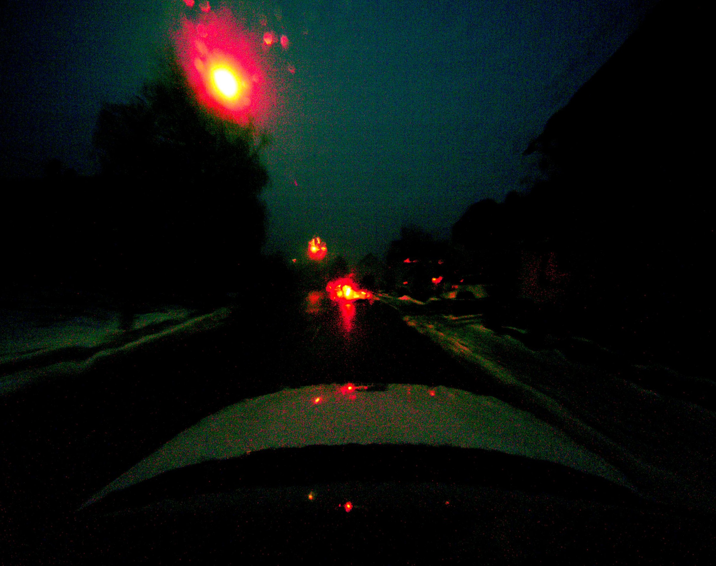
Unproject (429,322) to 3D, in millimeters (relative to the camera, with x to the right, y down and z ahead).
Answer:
(2505, 1511, 10091)

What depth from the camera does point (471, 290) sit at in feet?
41.6

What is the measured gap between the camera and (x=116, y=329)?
7.57 m

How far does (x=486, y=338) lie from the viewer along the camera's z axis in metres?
6.81

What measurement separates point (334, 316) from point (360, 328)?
3.49m

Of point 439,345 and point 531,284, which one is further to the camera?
point 531,284

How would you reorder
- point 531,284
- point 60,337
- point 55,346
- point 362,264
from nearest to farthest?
point 55,346, point 60,337, point 531,284, point 362,264

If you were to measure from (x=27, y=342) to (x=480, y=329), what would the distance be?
427 inches

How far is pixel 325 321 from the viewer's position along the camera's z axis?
1090 centimetres

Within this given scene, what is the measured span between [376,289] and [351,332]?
88.2 feet

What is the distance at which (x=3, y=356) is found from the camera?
4918 mm

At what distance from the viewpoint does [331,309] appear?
15190mm

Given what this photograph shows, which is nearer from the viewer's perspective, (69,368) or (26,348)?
(69,368)

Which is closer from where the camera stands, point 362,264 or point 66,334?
point 66,334

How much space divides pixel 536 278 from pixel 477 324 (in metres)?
4.88

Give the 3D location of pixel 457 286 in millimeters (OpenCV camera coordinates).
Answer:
(4536, 234, 12860)

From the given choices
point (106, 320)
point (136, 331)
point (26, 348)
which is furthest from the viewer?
point (106, 320)

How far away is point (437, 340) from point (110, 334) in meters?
8.65

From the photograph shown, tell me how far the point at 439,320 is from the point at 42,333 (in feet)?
38.8

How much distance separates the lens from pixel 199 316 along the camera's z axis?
11.0 m

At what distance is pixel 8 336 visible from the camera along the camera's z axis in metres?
5.91

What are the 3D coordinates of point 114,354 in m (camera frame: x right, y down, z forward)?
(-5.02, 1.46, 5.41)

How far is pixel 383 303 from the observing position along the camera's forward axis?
18858mm
